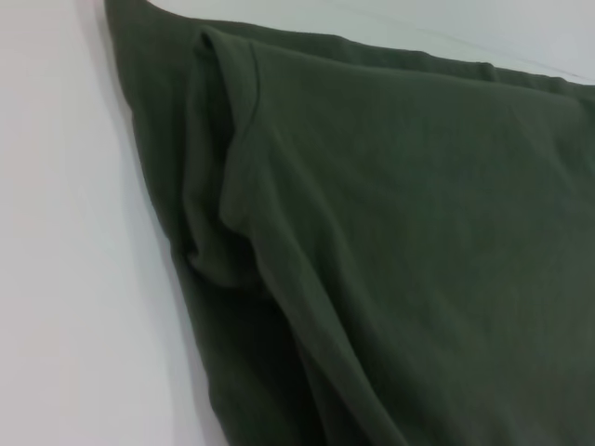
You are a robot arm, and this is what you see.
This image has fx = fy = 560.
Prompt: Distance between the spot at (416, 286) and the spot at (425, 34) please
Answer in cm.
Response: 21.1

Prompt: How far is the spot at (28, 51) from me, looking through this camera, in cm?
Response: 23.0

Prompt: Depth estimate for the spot at (321, 264), please. Answer in cm.
Response: 23.1

Prompt: What depth does the camera see the spot at (569, 310) at, in cm?
Response: 31.4

Prompt: quick check: the spot at (470, 288) or the spot at (425, 34) closer to cam?
Response: spot at (470, 288)

Prompt: How far does the camera sit from the spot at (393, 409), in cm?
Response: 22.3

Prompt: The spot at (416, 286) is how far from the camera, in cm?
Response: 26.1

